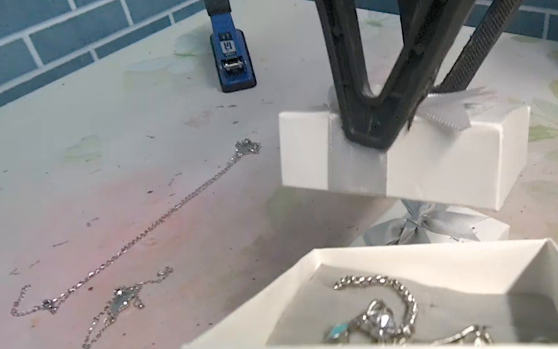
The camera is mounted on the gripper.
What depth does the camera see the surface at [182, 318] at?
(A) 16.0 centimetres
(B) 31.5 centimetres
B
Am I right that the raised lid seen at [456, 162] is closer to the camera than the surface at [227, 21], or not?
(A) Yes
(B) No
A
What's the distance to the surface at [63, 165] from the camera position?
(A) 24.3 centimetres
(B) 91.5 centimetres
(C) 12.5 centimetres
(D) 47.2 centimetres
D
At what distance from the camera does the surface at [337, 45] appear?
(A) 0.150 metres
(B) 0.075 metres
A
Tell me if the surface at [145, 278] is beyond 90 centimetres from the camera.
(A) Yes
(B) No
B
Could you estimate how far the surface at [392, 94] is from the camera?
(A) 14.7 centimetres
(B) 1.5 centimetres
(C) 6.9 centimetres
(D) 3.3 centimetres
A
